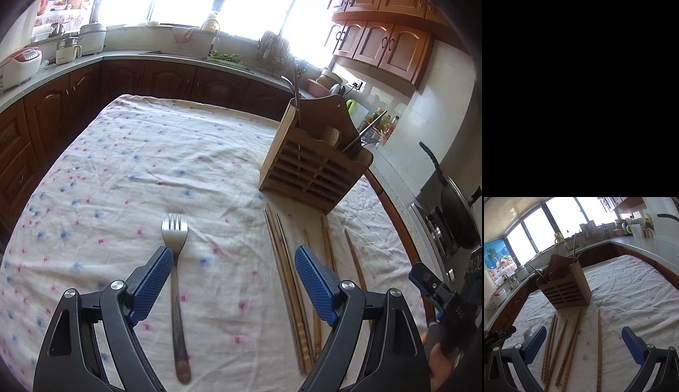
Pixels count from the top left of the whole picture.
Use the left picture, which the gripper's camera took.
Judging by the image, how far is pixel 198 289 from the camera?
16.4 centimetres

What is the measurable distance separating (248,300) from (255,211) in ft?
0.412

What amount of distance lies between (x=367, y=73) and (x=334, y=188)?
152.0 centimetres

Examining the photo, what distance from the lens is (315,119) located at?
0.835 ft

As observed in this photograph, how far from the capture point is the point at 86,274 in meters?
0.130

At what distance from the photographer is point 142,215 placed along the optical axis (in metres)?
0.200

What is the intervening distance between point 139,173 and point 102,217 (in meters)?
0.088

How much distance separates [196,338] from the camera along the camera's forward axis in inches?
5.11

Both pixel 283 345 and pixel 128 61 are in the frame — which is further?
pixel 128 61

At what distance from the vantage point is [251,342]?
0.139 metres

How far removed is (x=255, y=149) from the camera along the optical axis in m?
0.380

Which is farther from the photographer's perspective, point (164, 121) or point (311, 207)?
point (164, 121)

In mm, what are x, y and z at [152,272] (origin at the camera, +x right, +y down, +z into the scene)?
(-41, 38, 84)

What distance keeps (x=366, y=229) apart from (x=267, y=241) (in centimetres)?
25.6

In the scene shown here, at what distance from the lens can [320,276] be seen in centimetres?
8.0

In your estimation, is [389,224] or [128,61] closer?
[389,224]

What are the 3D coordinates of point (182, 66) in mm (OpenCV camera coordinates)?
(-308, -824, 933)

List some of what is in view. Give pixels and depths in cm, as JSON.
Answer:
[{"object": "white floral-print cloth", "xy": [144, 168], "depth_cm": 24.9}]
